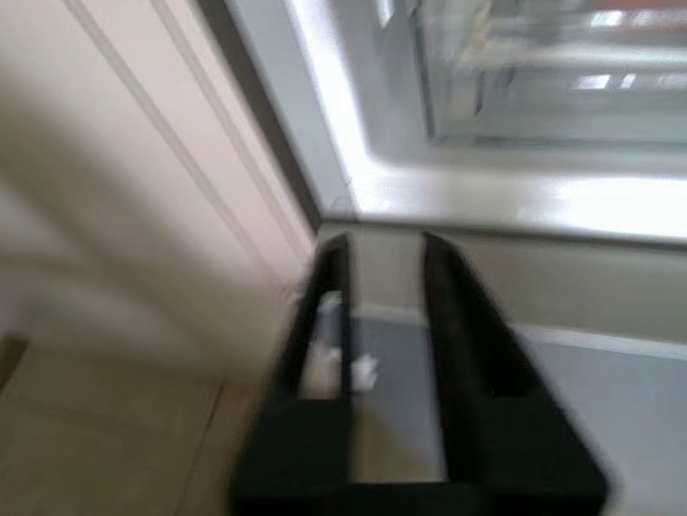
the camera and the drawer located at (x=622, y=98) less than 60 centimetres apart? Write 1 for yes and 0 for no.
1

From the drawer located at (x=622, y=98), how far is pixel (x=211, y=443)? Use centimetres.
108.7 centimetres

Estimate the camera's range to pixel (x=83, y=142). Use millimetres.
396 millimetres

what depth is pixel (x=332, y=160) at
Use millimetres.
321 millimetres

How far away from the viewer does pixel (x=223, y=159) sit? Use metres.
0.378 metres

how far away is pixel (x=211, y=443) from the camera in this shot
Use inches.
44.2 inches

